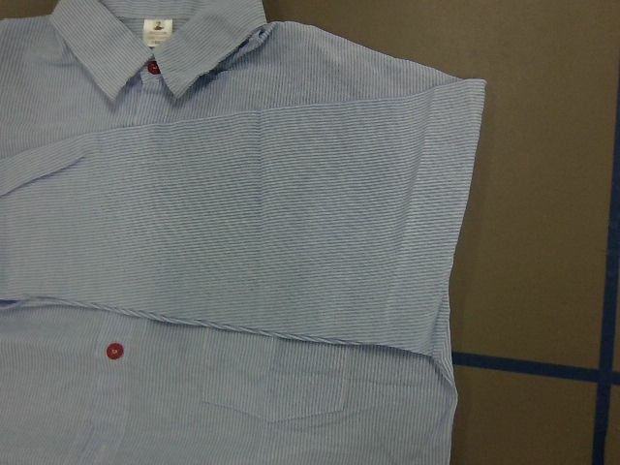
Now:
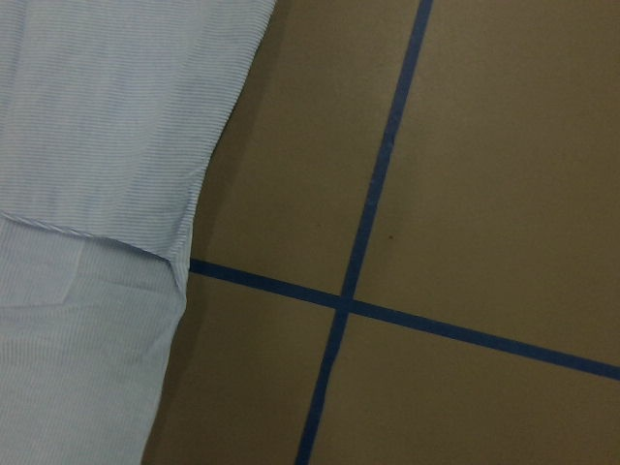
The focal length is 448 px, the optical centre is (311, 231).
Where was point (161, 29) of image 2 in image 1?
[383, 142]
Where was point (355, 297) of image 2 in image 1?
[614, 369]
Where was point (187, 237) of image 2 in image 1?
[446, 333]
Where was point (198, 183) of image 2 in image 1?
[447, 280]
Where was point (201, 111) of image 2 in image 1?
[439, 213]
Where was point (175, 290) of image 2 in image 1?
[443, 383]
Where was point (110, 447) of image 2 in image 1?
out of view
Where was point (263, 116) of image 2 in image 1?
[491, 206]
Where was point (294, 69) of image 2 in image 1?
[512, 157]
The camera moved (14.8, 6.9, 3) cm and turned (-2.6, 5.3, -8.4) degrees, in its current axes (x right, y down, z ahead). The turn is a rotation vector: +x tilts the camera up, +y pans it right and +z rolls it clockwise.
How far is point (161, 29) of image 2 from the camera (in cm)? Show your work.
Match in image 1: (383, 142)
Lens distortion: small
Corrected for the turn = (383, 142) rotated by (2.6, -5.3, 8.4) degrees = (355, 130)
Parallax in x = 355 - 161 = 194 px
Pixels from centre = 355 - 311 = 44 px
Depth = (focal length × move right - pixels from centre × move ahead) / parallax = (448 × 14.8 - 44 × 3) / 194 = (6630.4 - 132) / 194 = 6498.4 / 194 = 33.5 cm
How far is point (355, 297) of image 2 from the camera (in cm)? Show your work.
Match in image 1: (614, 369)
Lens distortion: small
Corrected for the turn = (614, 369) rotated by (2.6, -5.3, 8.4) degrees = (534, 377)
Parallax in x = 534 - 355 = 179 px
Pixels from centre = 534 - 311 = 223 px
Depth = (focal length × move right - pixels from centre × move ahead) / parallax = (448 × 14.8 - 223 × 3) / 179 = (6630.4 - 669) / 179 = 5961.4 / 179 = 33.3 cm
